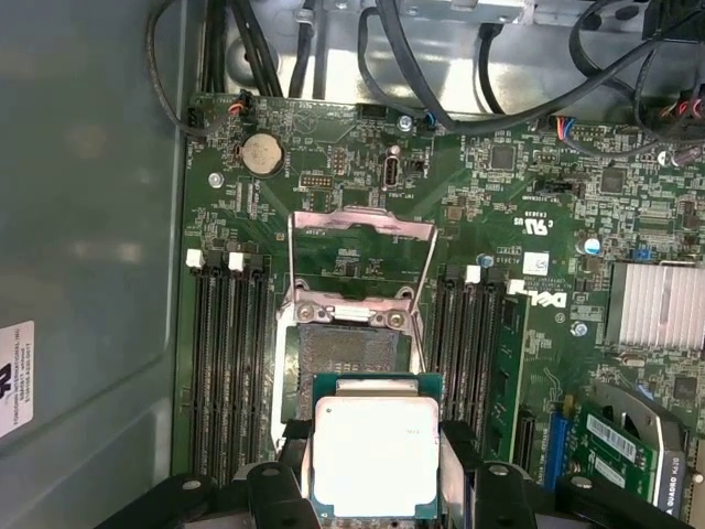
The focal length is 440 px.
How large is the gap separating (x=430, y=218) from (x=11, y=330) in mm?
178

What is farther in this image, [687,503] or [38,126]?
[687,503]

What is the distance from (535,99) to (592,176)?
2.06 inches

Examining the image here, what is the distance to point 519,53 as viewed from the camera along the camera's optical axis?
23.6 cm

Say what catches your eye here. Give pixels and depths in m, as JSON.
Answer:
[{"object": "open socket", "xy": [344, 355], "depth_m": 0.229}, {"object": "cpu", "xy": [375, 454], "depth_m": 0.143}]

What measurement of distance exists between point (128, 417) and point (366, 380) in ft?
0.376

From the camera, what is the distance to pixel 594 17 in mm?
234

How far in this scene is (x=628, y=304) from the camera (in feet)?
0.718

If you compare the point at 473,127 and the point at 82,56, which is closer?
the point at 82,56

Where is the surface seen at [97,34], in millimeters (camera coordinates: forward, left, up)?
(143, 85, 78)

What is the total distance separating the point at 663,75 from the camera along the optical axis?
231 millimetres

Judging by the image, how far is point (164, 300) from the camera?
0.219 m

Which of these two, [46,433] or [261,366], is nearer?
[46,433]

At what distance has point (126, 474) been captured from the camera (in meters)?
0.197

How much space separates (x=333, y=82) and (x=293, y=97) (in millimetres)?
23

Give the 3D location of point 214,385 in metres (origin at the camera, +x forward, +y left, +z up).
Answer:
(0.230, 0.073, -0.061)

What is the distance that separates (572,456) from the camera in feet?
0.710

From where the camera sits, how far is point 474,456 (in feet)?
0.385
